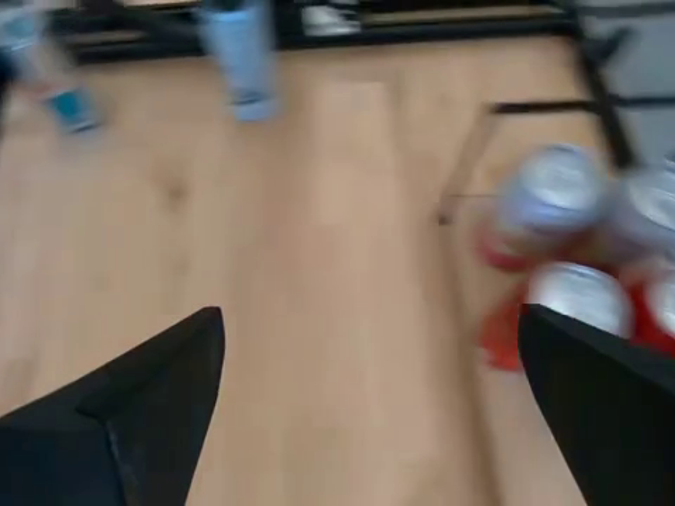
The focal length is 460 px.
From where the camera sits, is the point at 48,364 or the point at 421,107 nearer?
the point at 48,364

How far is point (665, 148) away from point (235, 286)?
0.542m

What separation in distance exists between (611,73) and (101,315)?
2.137ft

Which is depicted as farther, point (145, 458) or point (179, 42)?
point (179, 42)

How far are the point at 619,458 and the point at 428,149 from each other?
478 millimetres

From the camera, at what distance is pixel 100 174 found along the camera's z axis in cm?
51.4

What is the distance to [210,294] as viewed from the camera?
1.516 ft

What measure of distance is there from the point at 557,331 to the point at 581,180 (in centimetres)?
26.8

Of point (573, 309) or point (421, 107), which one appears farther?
point (421, 107)

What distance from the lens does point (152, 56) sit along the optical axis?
573 millimetres

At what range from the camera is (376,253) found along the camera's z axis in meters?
0.479

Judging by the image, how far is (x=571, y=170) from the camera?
1.057 ft

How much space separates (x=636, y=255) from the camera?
335 millimetres

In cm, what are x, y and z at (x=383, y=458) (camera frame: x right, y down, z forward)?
(4.0, 18.3, 40.7)

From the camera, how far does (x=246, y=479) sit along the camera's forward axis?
0.400 meters

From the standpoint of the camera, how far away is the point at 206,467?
40.3cm

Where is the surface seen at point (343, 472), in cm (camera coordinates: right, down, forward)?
(0.5, 19.4, 40.3)
